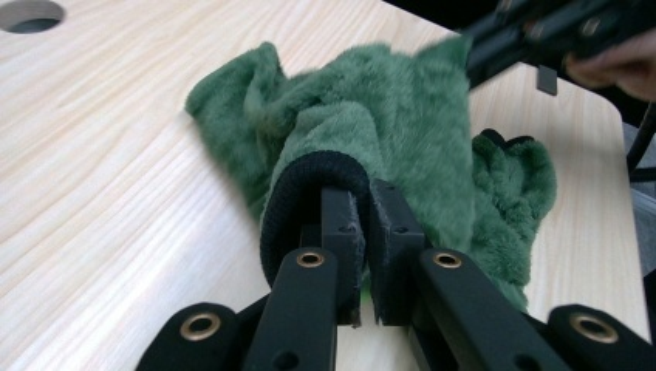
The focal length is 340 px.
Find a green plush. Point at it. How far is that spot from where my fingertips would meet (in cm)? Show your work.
Where the fingertips would meet: at (356, 207), depth ≈ 11.4 cm
Green plush: at (375, 108), depth ≈ 13.9 cm
Ahead = object depth − fingertip depth = 13.9 − 11.4 = 2.5 cm
Right of the fingertips ≈ 1.0 cm
Down from the fingertips ≈ -3.9 cm
Straight-line distance = √(ahead² + right² + down²) = √(2.5² + 1.0² + (-3.9)²) = 4.7 cm
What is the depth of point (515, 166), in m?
0.248
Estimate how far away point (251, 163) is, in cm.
21.1
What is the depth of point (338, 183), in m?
0.098
